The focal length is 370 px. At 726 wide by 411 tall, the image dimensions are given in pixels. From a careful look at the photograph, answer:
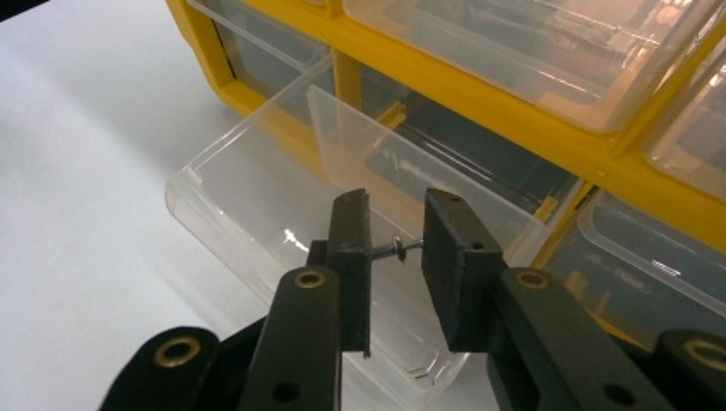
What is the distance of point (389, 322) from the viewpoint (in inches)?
8.23

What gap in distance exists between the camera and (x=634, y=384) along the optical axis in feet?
0.160

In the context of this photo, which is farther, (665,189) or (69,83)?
(69,83)

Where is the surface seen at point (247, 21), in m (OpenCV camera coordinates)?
(-0.062, -0.099, 0.200)

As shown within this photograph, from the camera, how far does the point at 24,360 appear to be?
0.205m

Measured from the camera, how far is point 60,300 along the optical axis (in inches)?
8.73

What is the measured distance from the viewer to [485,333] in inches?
3.13

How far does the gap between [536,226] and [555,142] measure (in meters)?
0.029

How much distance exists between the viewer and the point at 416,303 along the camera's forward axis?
0.701ft

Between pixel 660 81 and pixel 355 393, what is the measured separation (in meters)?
0.180

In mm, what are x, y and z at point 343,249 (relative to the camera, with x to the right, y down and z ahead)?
(-4, 9, 79)

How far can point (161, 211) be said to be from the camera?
0.829 ft

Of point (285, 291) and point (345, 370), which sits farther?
point (345, 370)

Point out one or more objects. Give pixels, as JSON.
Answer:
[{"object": "small metal screw", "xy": [398, 249]}]

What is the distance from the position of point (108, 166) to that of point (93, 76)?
11.4cm

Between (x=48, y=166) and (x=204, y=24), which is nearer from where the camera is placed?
(x=204, y=24)

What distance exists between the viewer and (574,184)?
130 mm

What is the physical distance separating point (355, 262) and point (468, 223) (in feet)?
0.093
